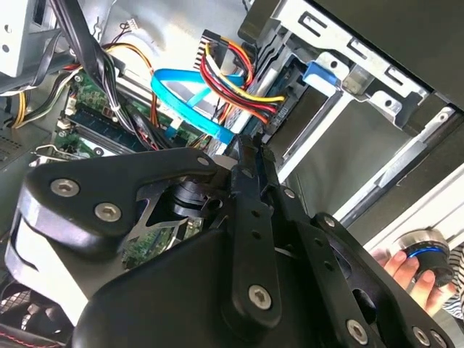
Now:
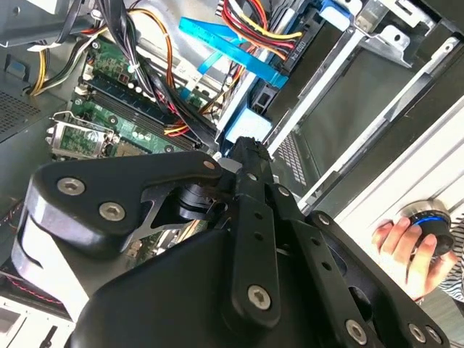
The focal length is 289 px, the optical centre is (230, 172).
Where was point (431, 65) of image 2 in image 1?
[425, 134]
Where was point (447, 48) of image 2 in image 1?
[442, 117]
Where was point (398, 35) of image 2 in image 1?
[389, 101]
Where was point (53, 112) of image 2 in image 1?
[35, 146]
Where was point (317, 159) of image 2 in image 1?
[308, 202]
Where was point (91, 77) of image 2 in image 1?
[74, 111]
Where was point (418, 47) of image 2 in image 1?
[411, 114]
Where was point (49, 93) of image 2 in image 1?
[32, 124]
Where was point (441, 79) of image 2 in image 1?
[436, 149]
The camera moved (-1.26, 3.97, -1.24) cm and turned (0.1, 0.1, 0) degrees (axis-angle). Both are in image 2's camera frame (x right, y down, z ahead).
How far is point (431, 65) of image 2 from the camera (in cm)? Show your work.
Same point in image 1: (425, 134)
Lens distortion: small
Corrected for the turn = (425, 134) rotated by (-0.1, -0.1, 0) degrees = (424, 135)
Disparity in y = 135 − 65 = 70 px
Pixels from centre = 135 − 172 = -37 px
Depth = (focal length × move down − pixels from centre × move ahead) ÷ disparity = (289 × 3.97 − (-37) × (-1.24)) ÷ 70 = (1147.33 − 45.88) ÷ 70 = 1101.45 ÷ 70 = 15.7 cm
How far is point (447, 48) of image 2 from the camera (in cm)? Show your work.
Same point in image 1: (442, 117)
Lens distortion: small
Corrected for the turn = (442, 117) rotated by (-0.1, -0.1, 0) degrees = (441, 118)
Disparity in y = 118 − 48 = 70 px
Pixels from centre = 118 − 172 = -54 px
Depth = (focal length × move down − pixels from centre × move ahead) ÷ disparity = (289 × 3.97 − (-54) × (-1.24)) ÷ 70 = (1147.33 − 66.96) ÷ 70 = 1080.37 ÷ 70 = 15.4 cm
